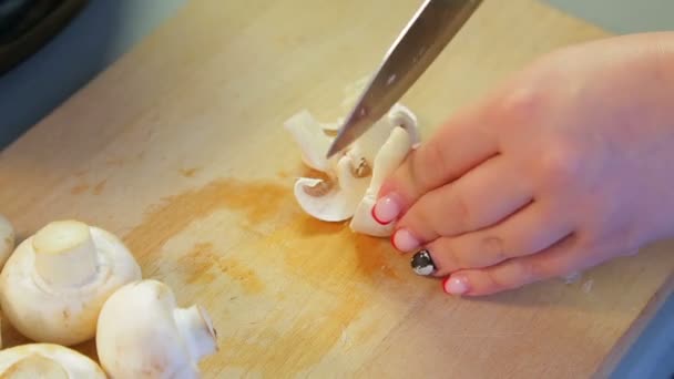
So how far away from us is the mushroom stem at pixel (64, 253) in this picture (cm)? Roughly 39.5 cm from the viewpoint.
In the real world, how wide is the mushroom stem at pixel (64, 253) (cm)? Just about 1.9 cm.
